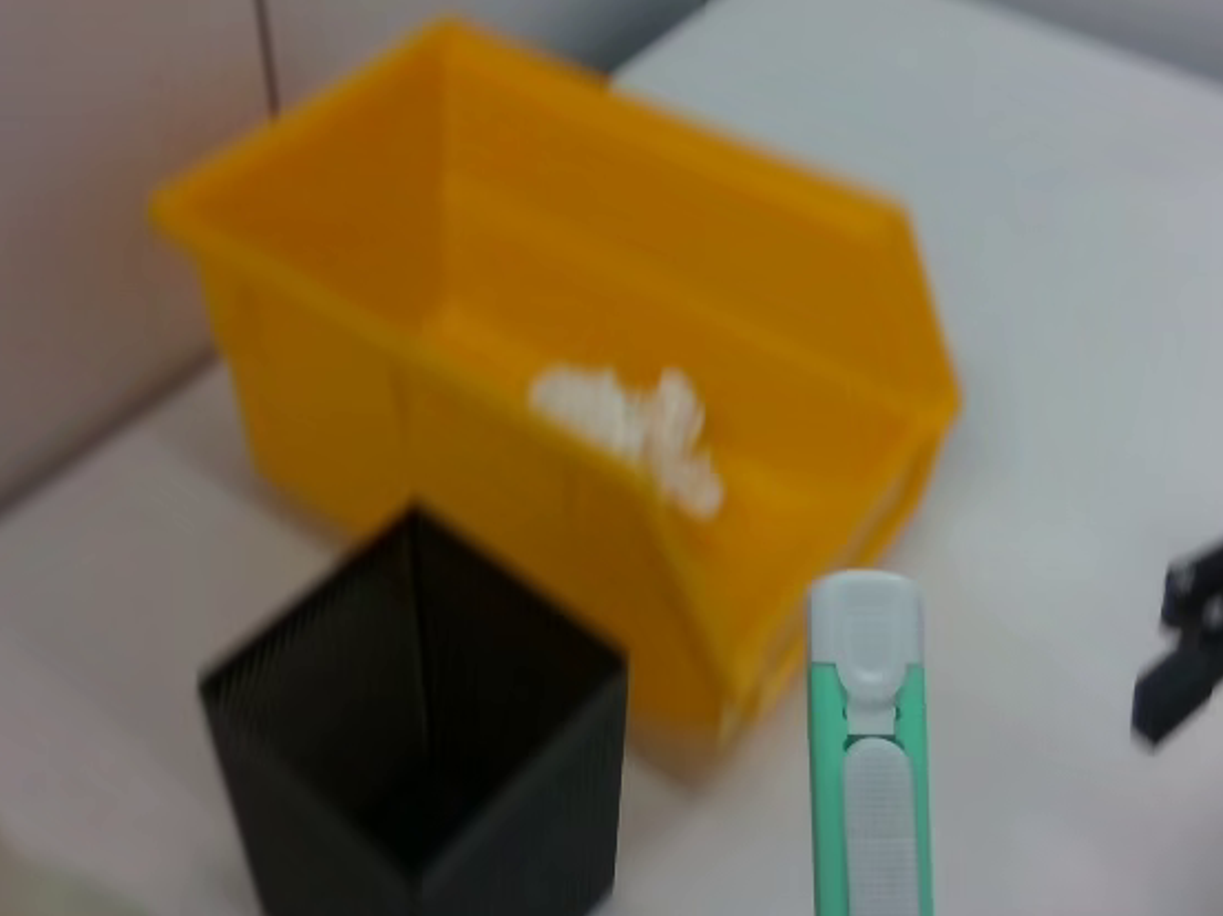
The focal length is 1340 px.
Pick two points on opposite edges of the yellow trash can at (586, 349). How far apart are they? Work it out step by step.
Real span ≈ 23.7 cm
Edge pixels: (254, 134), (887, 544)
Span in pixels = √((887 − 254)² + (544 − 134)²) = 754 px
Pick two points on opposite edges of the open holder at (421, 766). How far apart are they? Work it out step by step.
Real span ≈ 9.3 cm
Edge pixels: (213, 740), (622, 740)
Span in pixels = 622 − 213 = 409 px
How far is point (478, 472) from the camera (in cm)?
37.4
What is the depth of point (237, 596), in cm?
44.8
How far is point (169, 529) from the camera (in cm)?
46.7
